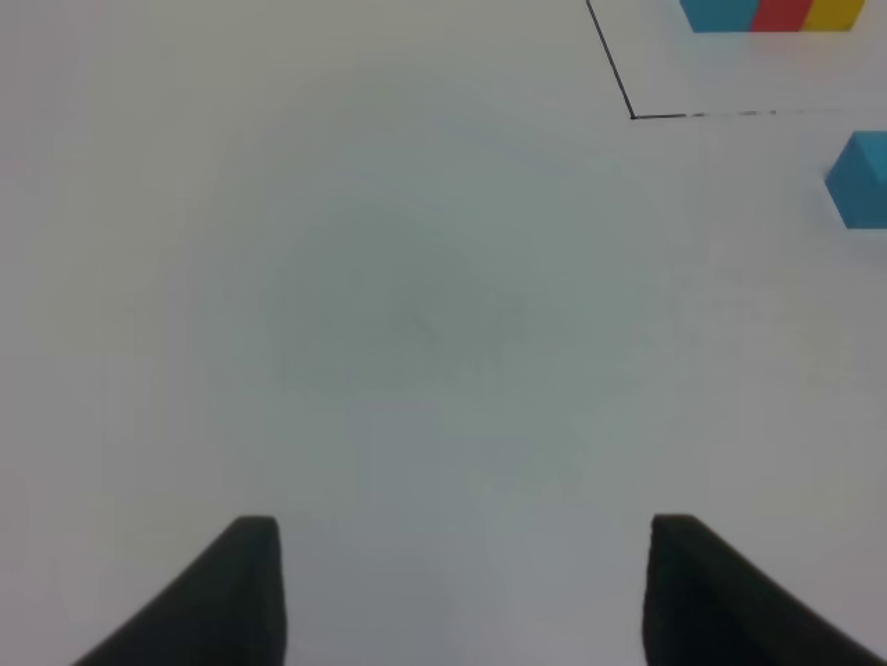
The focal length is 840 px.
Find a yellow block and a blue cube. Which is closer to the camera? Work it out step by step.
Yellow block: pixel (841, 20), depth ≈ 62.1 cm
Blue cube: pixel (857, 179), depth ≈ 50.8 cm
Comparison: 50.8 < 62.1
Closer: blue cube
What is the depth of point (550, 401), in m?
0.417
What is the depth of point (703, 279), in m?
0.473
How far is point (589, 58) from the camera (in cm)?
58.2
